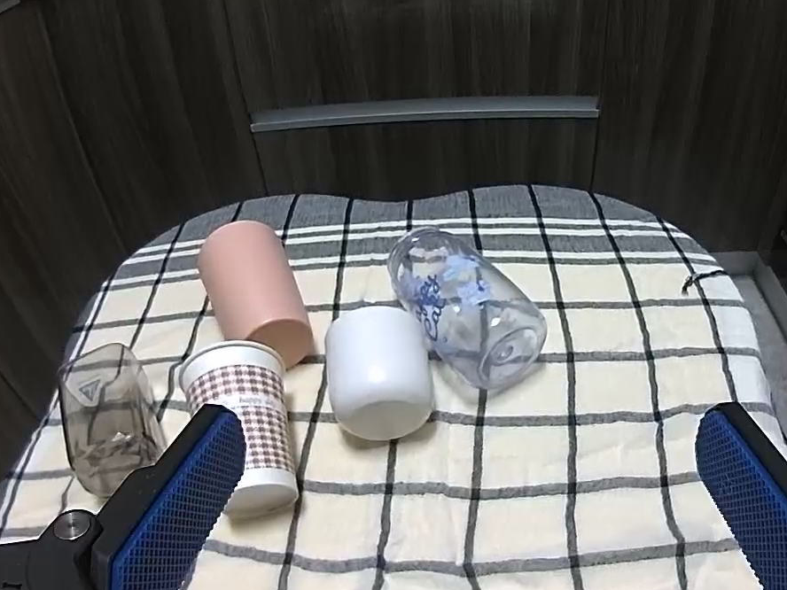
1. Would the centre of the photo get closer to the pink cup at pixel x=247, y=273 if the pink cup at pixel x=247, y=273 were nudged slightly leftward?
no
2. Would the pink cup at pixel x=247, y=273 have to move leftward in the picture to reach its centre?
no
